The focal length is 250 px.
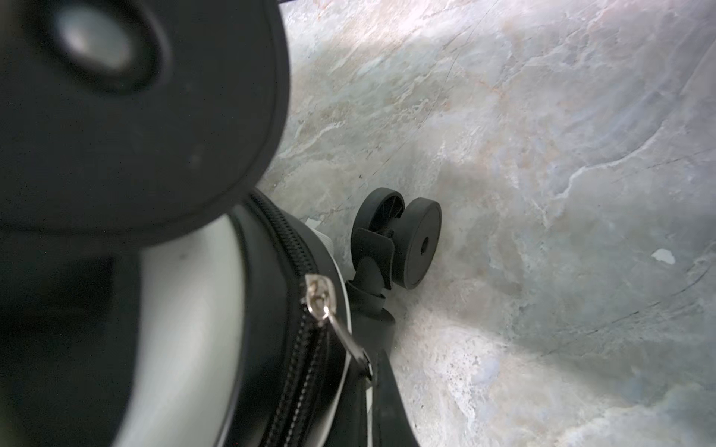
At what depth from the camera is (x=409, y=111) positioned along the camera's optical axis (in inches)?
9.17

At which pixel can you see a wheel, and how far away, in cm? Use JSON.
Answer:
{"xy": [410, 247], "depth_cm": 14.8}

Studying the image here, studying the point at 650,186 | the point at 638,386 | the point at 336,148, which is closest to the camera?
the point at 638,386

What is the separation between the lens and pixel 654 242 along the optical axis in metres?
0.14

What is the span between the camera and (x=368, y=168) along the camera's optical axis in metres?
0.23

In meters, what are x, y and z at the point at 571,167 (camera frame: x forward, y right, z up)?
(0.166, 0.138, 0.034)

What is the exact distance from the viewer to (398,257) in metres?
0.15

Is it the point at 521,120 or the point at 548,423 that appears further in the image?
the point at 521,120

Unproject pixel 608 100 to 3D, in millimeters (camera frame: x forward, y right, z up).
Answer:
(169, 166, 77)

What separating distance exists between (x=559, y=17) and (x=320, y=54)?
0.805ft

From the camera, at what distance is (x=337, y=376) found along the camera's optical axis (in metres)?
0.09

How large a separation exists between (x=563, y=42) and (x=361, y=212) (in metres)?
0.20

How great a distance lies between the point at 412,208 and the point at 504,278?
7.4 centimetres

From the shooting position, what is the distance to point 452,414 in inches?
6.02

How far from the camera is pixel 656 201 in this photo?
144 millimetres

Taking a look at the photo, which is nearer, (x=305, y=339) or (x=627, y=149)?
(x=305, y=339)

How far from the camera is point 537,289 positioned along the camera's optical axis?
15.4cm

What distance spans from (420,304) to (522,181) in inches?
4.20
